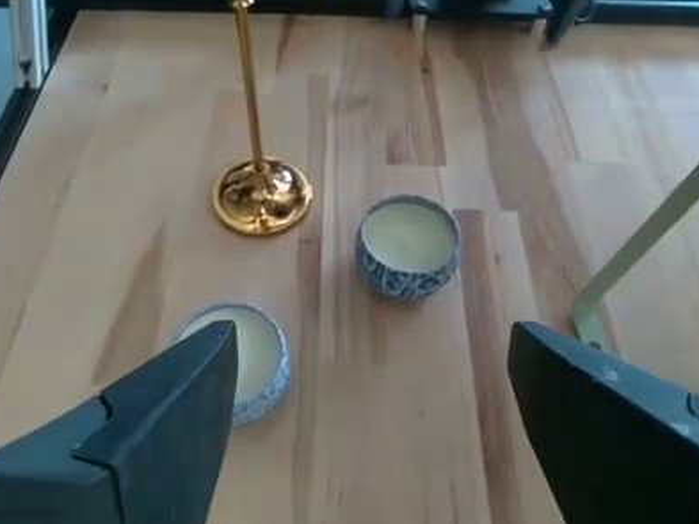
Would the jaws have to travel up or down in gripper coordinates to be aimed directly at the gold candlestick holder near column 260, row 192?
down
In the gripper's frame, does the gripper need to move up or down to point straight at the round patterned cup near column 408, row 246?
down
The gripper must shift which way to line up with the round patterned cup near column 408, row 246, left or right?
right
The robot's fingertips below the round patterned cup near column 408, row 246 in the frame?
yes
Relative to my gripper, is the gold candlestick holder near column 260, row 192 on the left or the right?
left
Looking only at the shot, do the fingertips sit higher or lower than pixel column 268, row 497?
higher
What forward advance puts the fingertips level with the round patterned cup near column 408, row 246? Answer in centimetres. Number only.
21.9
